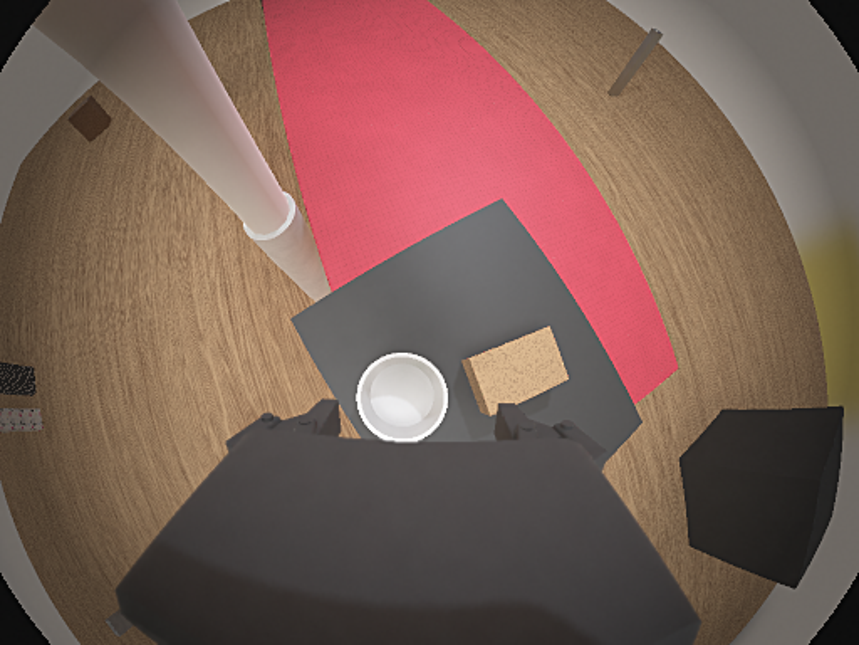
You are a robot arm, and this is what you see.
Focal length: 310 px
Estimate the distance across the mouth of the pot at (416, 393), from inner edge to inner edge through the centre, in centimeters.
Approx. 9.4 cm
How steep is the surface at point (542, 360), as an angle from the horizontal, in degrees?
Approx. 0 deg
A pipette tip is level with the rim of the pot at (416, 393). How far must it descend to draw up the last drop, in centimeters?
Approx. 5.9 cm
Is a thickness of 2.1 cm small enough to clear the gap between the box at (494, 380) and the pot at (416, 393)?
Yes
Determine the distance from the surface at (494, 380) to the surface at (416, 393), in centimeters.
Approx. 10.3 cm
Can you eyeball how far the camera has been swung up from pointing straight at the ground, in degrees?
Approx. 12 deg
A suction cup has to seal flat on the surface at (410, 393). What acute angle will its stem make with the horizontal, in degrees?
Approx. 90 deg
